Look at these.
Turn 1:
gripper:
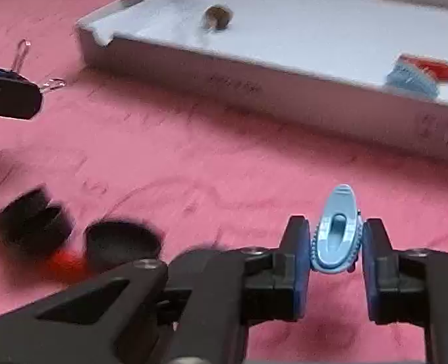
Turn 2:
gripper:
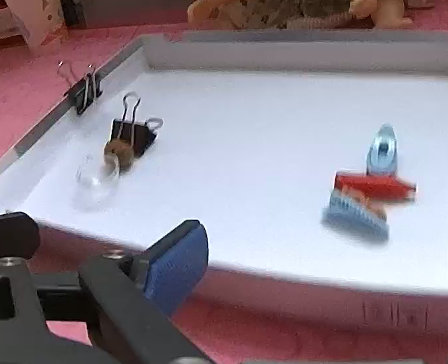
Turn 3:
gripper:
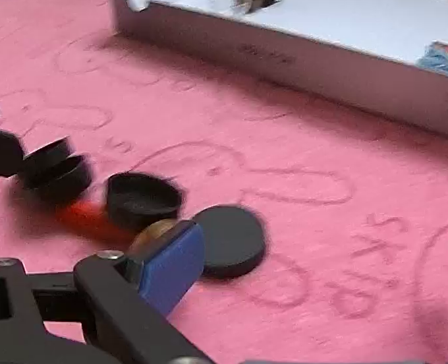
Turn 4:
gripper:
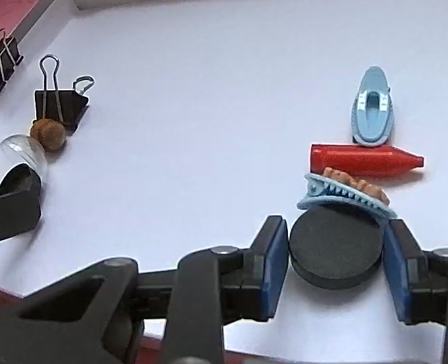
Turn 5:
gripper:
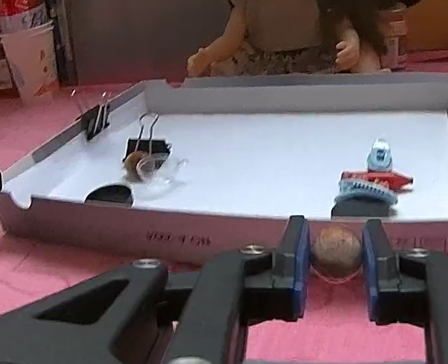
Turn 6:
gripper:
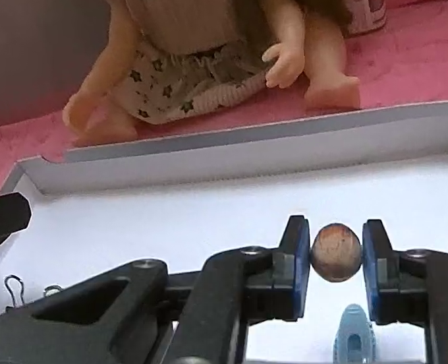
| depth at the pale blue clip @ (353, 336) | 7 inches |
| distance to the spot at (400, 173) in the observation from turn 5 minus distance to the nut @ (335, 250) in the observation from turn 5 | 7 inches |
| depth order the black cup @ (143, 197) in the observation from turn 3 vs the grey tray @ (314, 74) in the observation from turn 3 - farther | The grey tray |
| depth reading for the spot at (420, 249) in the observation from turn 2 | 9 inches |
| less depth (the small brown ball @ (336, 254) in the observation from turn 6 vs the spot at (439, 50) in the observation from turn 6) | The small brown ball @ (336, 254) in the observation from turn 6 |
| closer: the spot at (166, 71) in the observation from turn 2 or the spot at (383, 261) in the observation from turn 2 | The spot at (383, 261) in the observation from turn 2 |
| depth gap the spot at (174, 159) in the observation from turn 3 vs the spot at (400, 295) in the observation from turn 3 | 3 inches |
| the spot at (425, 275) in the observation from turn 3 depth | 7 inches |
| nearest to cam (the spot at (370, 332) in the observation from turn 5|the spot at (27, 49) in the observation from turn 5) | The spot at (370, 332) in the observation from turn 5 |
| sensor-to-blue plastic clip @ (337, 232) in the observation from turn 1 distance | 6 inches |
